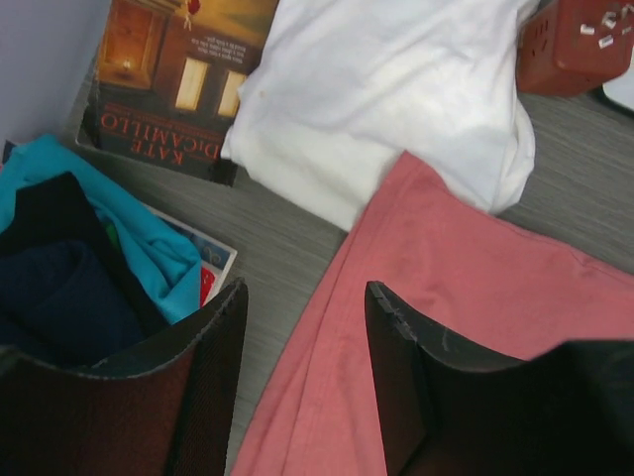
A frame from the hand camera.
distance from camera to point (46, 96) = 0.344 m
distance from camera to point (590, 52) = 0.269 m
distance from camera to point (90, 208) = 0.274 m
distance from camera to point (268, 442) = 0.355 m
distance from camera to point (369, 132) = 0.294 m
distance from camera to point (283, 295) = 0.347 m
